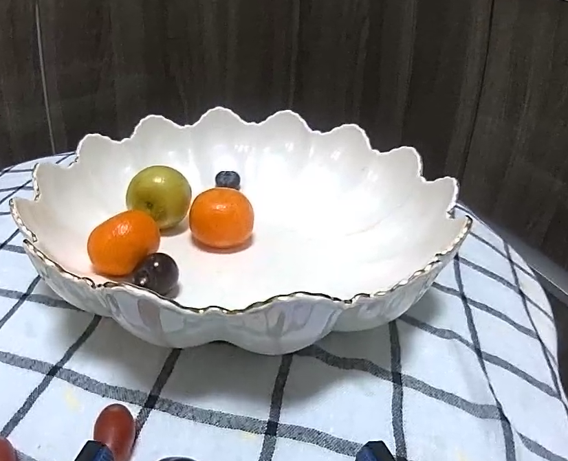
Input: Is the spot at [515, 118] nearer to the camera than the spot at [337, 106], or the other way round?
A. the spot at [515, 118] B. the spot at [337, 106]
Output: A
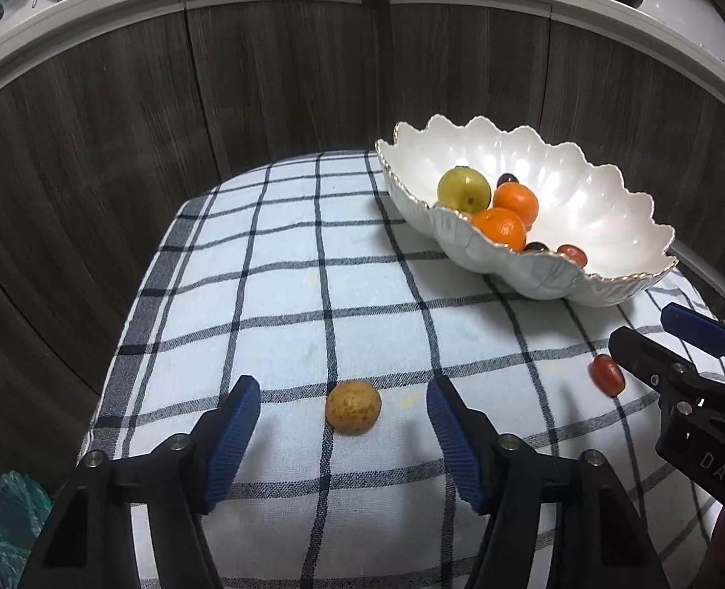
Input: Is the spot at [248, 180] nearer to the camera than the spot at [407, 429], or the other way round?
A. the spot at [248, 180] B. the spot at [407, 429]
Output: B
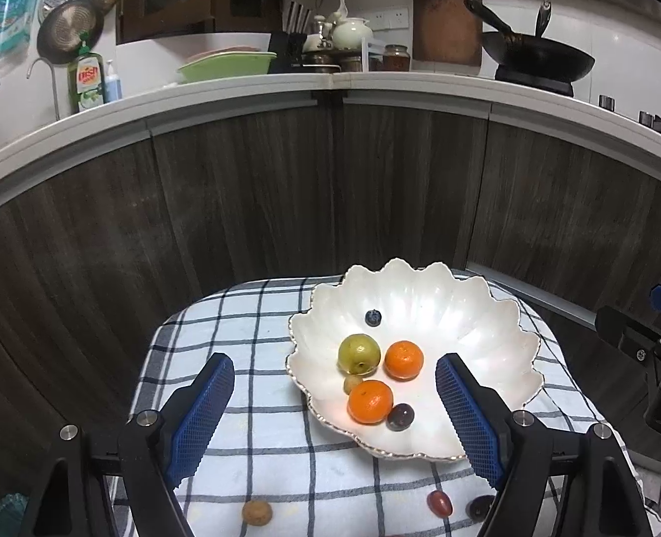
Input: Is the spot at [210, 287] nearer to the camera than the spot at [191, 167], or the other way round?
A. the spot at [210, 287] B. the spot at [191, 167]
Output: B
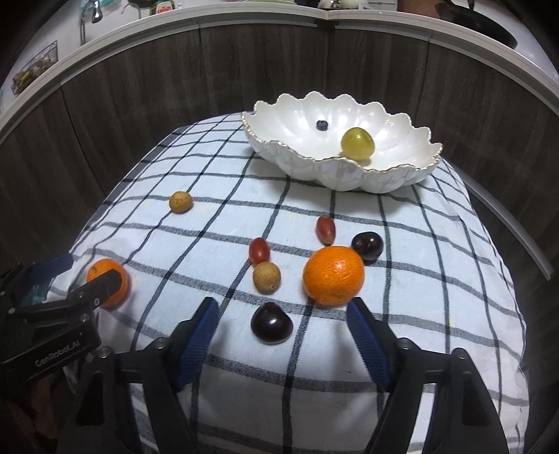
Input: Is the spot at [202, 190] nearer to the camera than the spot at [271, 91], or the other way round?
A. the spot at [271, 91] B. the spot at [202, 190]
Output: B
